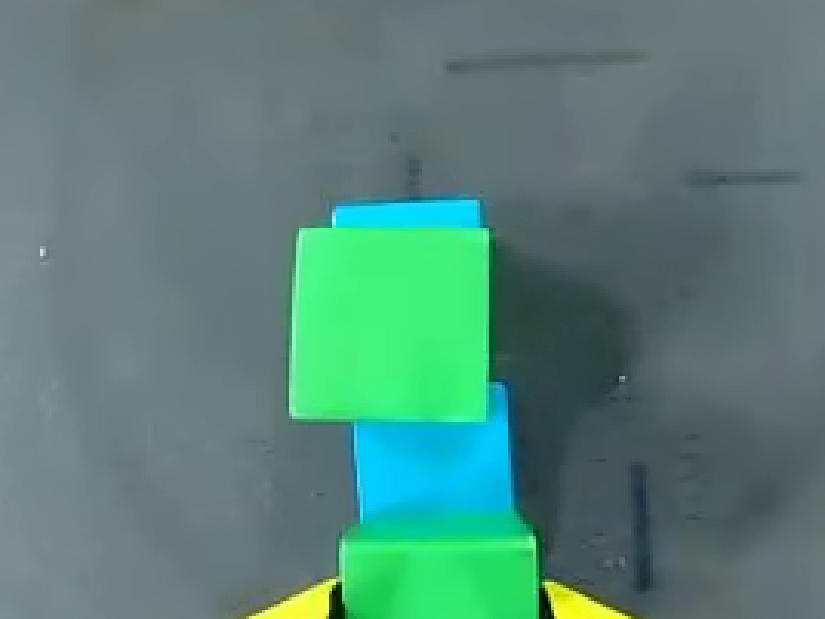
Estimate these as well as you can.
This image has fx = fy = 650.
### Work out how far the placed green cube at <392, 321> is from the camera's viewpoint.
Approximately 9.7 cm

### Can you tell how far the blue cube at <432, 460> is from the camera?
Approximately 12.5 cm

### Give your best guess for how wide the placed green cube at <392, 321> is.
Approximately 3.0 cm

